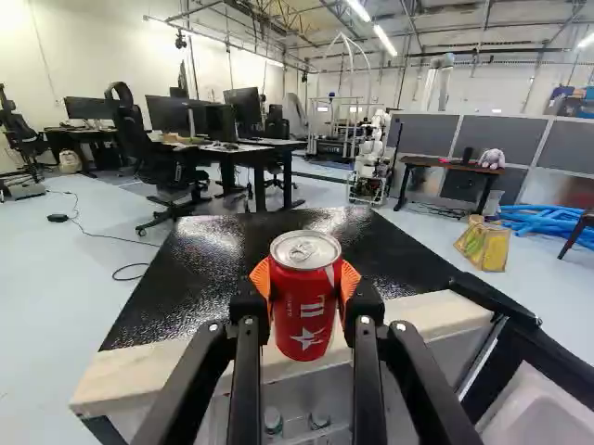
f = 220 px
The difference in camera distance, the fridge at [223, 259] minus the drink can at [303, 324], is 7.3 in.
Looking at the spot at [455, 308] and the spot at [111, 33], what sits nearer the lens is the spot at [455, 308].
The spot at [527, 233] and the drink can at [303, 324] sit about 133.1 in from each other.
